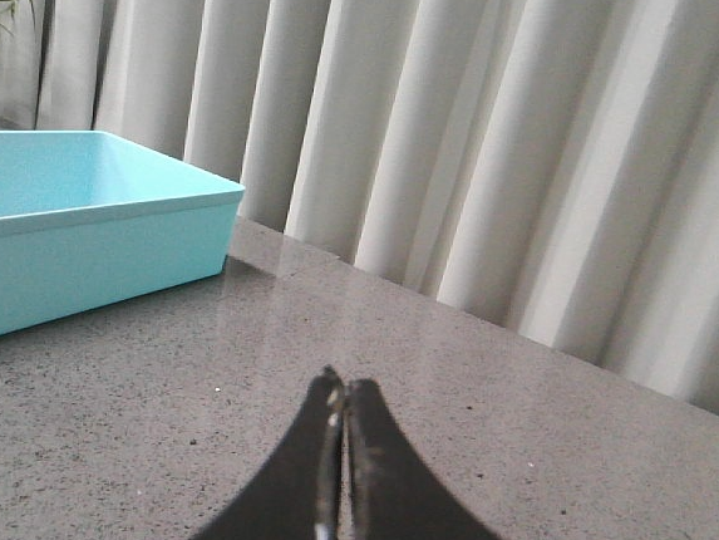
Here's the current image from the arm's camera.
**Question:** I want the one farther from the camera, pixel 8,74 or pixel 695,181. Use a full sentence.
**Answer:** Of pixel 8,74 and pixel 695,181, the one sitting further away is pixel 8,74.

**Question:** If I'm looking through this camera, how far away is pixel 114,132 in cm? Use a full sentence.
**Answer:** The camera is separated from pixel 114,132 by 99.0 centimeters.

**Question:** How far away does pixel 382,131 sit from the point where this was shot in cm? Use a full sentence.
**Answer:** Pixel 382,131 is at a depth of 76.1 centimeters.

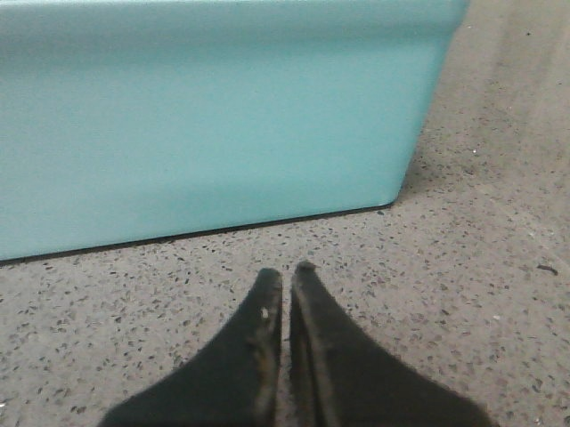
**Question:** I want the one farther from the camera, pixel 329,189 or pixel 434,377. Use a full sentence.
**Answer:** Of pixel 329,189 and pixel 434,377, the one sitting further away is pixel 329,189.

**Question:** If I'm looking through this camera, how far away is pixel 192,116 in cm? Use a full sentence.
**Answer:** The camera is separated from pixel 192,116 by 16.0 centimeters.

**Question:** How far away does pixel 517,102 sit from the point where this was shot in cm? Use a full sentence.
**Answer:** Pixel 517,102 is at a depth of 33.7 centimeters.

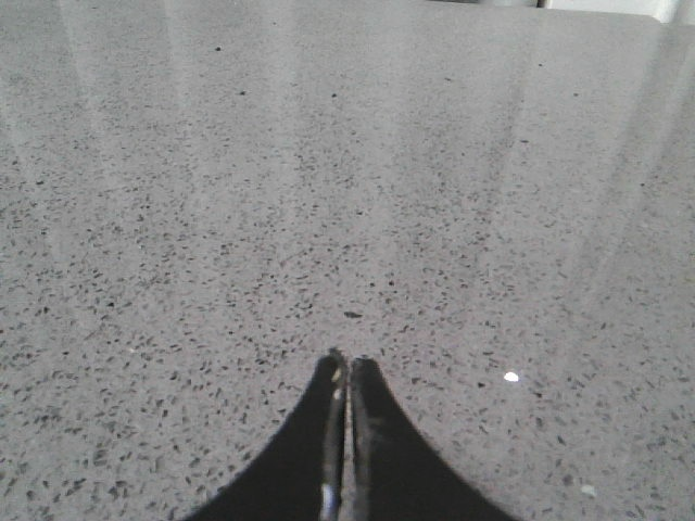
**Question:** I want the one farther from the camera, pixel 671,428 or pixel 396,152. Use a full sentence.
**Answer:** Of pixel 671,428 and pixel 396,152, the one sitting further away is pixel 396,152.

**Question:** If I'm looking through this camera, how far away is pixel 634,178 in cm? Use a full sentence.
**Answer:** The camera is separated from pixel 634,178 by 27.8 centimeters.

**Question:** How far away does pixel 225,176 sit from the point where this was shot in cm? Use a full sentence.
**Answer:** Pixel 225,176 is at a depth of 25.8 centimeters.

